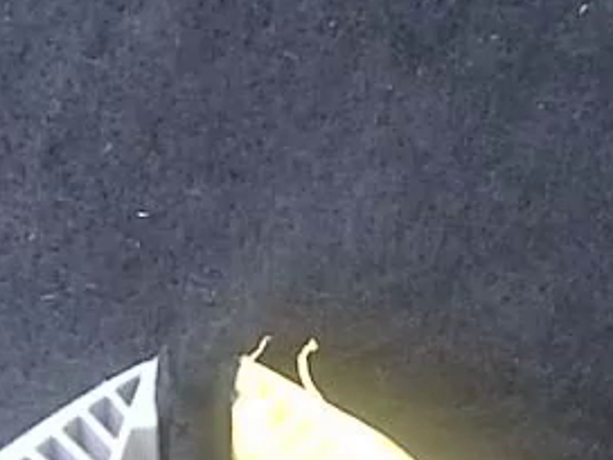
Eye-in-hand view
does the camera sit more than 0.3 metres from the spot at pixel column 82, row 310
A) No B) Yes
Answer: A
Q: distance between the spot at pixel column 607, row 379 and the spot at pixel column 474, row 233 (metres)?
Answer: 0.025 metres
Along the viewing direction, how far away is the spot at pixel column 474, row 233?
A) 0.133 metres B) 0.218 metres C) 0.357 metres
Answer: A
